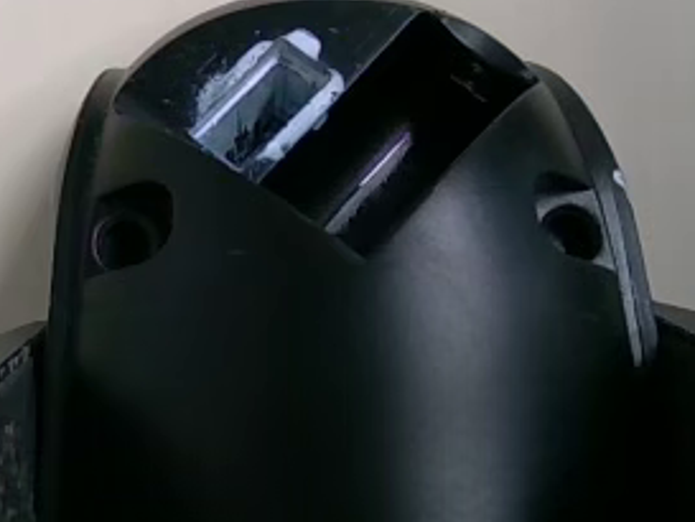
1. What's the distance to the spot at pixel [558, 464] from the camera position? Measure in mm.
Approx. 85 mm
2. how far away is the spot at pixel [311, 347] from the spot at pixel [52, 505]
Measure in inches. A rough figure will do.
Approx. 1 in
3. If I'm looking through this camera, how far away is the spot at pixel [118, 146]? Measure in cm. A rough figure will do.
Approx. 9 cm
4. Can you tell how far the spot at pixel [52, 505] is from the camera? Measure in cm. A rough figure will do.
Approx. 8 cm
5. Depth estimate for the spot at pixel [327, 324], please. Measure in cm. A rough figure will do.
Approx. 8 cm
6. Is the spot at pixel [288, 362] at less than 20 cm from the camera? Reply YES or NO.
YES
